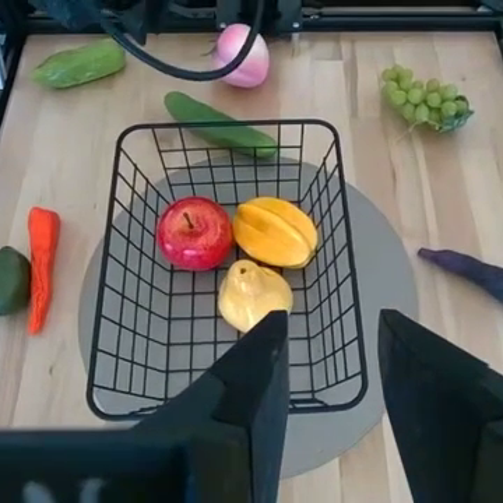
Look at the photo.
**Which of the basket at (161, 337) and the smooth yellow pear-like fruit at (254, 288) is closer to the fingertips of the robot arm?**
smooth yellow pear-like fruit

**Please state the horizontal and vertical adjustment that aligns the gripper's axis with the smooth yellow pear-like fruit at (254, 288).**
45 mm left, 141 mm down

